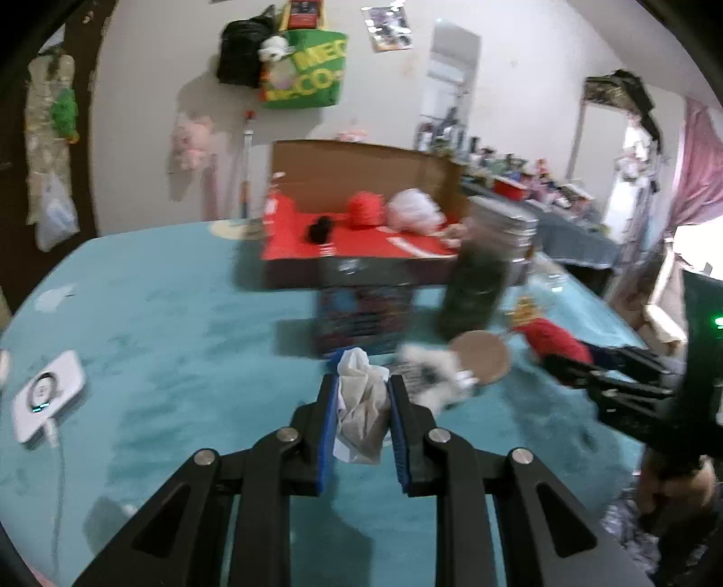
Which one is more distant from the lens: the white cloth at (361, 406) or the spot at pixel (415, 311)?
the spot at pixel (415, 311)
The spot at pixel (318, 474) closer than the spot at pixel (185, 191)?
yes
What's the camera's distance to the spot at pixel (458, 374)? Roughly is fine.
about 7 inches
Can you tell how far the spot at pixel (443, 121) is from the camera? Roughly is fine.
about 45 inches
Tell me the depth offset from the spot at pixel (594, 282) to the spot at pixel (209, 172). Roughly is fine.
about -10 inches
